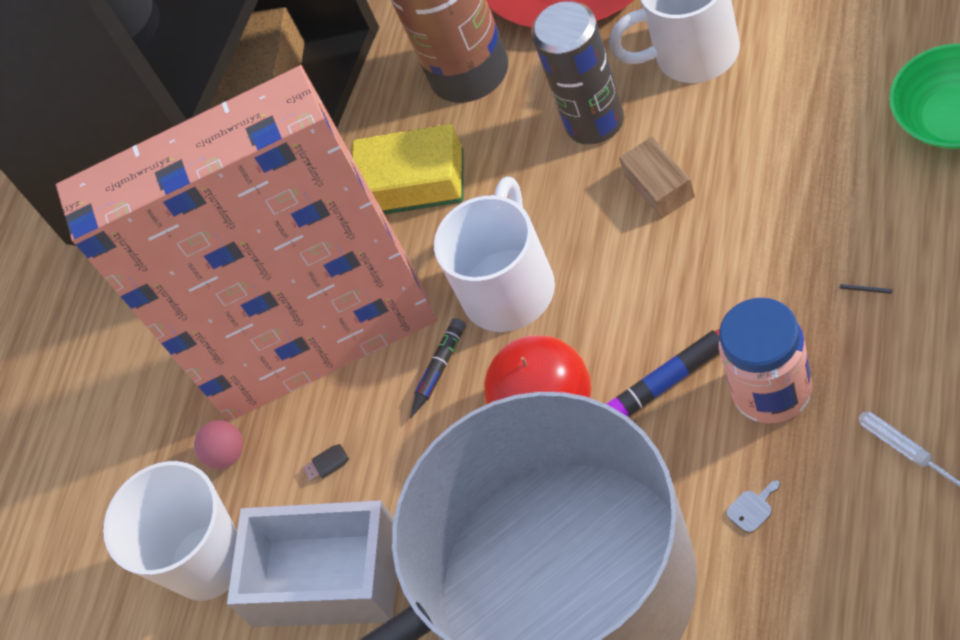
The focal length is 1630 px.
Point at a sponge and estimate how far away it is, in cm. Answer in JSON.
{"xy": [412, 168], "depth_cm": 140.2}
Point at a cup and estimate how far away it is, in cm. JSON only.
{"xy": [172, 529], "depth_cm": 130.2}
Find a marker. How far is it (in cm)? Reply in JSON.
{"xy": [667, 374], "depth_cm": 126.0}
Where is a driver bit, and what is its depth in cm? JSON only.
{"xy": [865, 288], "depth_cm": 126.8}
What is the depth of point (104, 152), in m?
1.325
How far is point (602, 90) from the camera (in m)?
1.356
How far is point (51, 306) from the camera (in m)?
1.481
